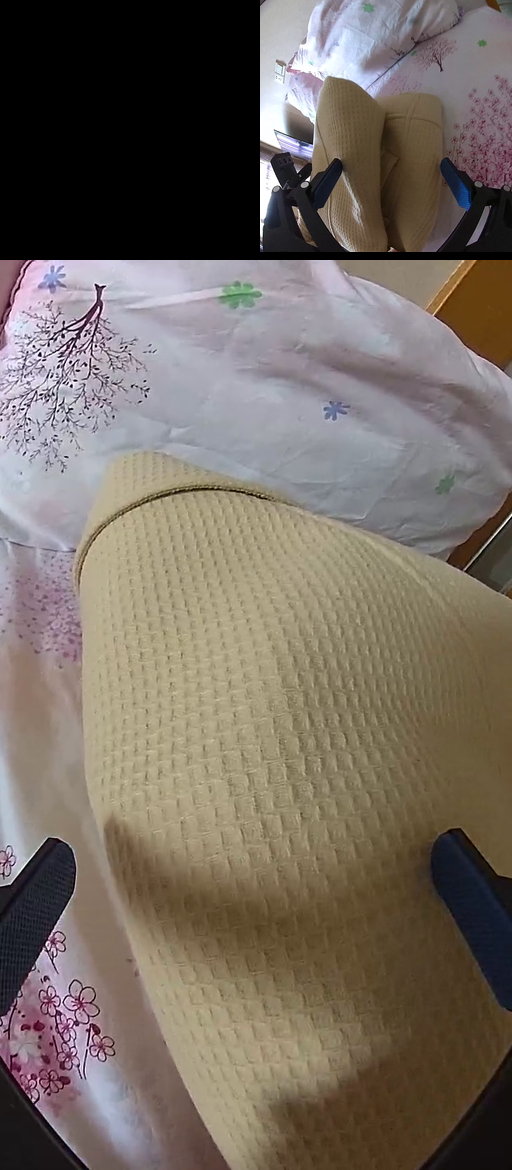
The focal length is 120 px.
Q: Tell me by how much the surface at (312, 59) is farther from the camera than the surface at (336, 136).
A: 15.7 cm behind.
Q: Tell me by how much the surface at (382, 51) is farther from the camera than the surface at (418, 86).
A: 3.5 cm behind.
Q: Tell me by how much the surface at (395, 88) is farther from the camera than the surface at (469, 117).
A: 15.3 cm behind.
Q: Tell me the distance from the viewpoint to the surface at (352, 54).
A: About 27.1 cm from the camera.
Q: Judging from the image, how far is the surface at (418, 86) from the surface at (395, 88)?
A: My estimate is 7.3 cm.
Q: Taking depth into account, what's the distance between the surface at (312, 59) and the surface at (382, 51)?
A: 21.7 cm
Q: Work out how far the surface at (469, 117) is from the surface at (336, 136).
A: 16.8 cm or so.
